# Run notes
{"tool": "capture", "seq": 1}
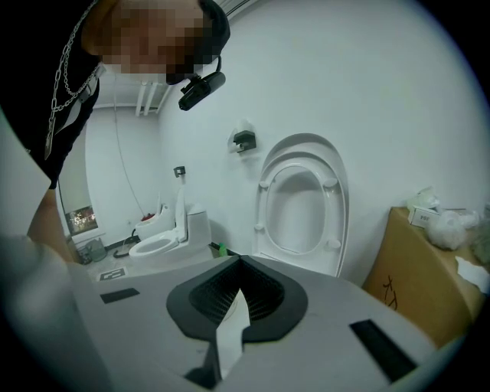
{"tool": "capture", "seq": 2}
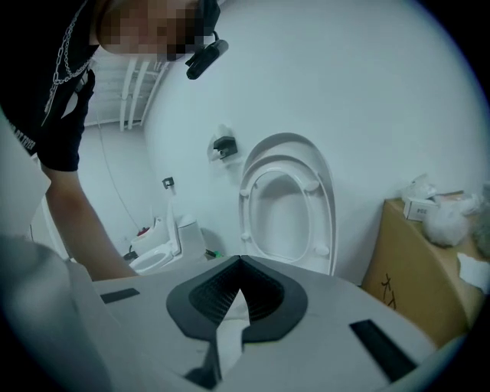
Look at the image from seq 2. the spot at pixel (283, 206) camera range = 42 centimeters
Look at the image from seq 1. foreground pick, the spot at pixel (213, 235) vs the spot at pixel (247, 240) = the spot at pixel (247, 240)
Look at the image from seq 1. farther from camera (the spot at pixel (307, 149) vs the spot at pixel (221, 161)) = the spot at pixel (221, 161)
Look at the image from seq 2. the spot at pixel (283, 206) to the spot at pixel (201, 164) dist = 79 centimeters
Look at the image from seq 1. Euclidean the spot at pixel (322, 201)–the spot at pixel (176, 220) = 116 centimeters
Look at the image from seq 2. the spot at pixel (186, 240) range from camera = 81 centimeters
